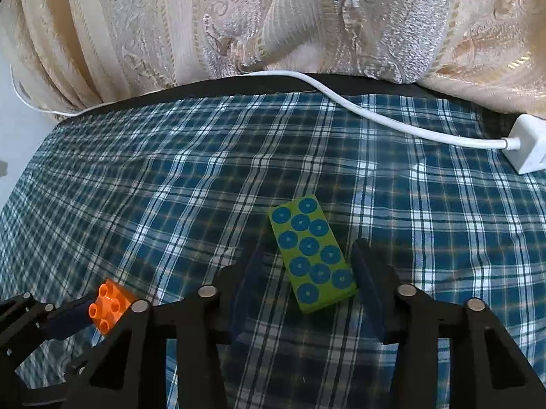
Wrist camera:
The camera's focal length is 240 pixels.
Q1. Hey, how wide's the green block? Reply in plain English.
A1. That'd be about 2.8cm.

Q2. Tell me how far into the scene the green block sits, measured from the camera. Reply in plain English.
A2. About 10.5cm from the camera.

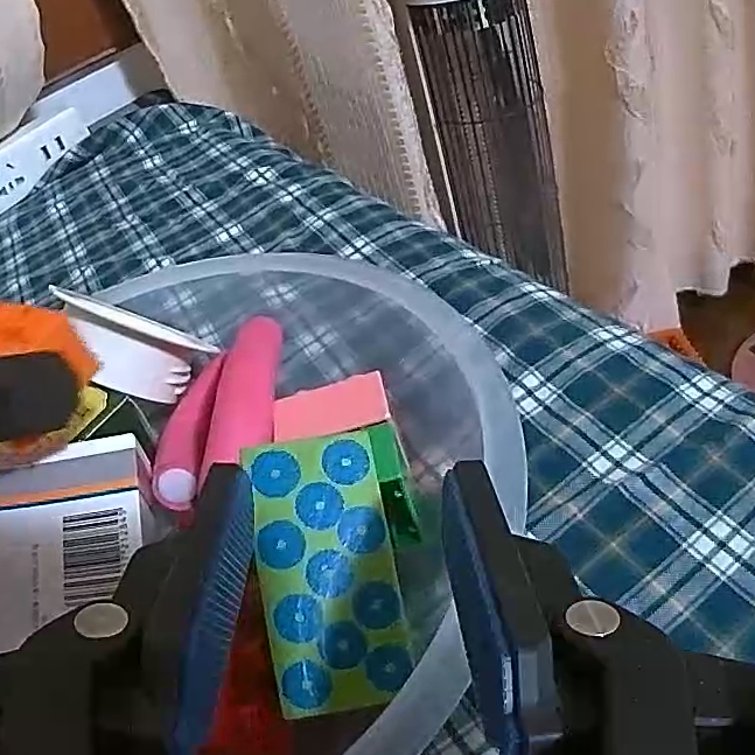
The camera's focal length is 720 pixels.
Q3. Hey, how wide's the dotted block @ 324,552? Reply in plain English.
A3. That'd be about 2.8cm.

Q4. Tell me how far into the scene the dotted block @ 324,552 sits, measured from the camera. Reply in plain English.
A4. About 14.2cm from the camera.

